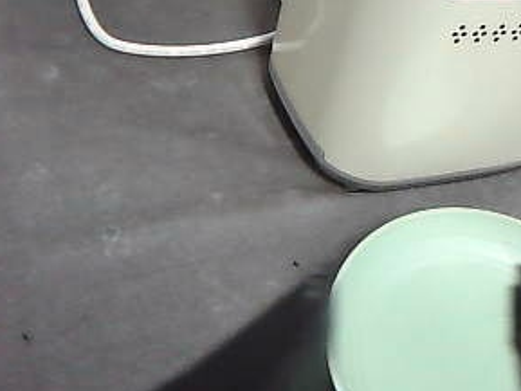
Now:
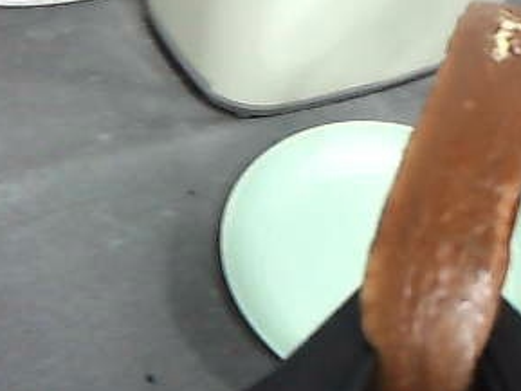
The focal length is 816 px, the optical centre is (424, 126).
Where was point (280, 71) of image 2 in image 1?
[395, 149]
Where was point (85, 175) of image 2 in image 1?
[195, 234]
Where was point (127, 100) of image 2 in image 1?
[240, 160]
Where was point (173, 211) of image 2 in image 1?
[276, 281]
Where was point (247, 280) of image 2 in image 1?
[345, 365]
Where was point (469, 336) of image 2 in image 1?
moved
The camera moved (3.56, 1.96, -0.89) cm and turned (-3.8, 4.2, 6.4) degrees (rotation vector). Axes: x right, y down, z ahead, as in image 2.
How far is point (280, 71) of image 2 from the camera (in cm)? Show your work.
Same point in image 1: (395, 149)
Lens distortion: small
Without the rotation = (395, 149) rotated by (3.8, -4.2, -6.4) degrees = (335, 101)
Shift in x = 335 - 280 = 55 px
Pixels from centre = 335 - 424 = -89 px
Depth = (focal length × move right - pixels from centre × move ahead) / shift = (816 × 3.56 - (-89) × (-0.89)) / 55 = (2904.96 - 79.21) / 55 = 2825.75 / 55 = 51.4 cm
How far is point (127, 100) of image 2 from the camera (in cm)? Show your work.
Same point in image 1: (240, 160)
Lens distortion: small
Without the rotation = (240, 160) rotated by (3.8, -4.2, -6.4) degrees = (178, 130)
Shift in x = 178 - 127 = 51 px
Pixels from centre = 178 - 424 = -246 px
Depth = (focal length × move right - pixels from centre × move ahead) / shift = (816 × 3.56 - (-246) × (-0.89)) / 51 = (2904.96 - 218.94) / 51 = 2686.02 / 51 = 52.7 cm
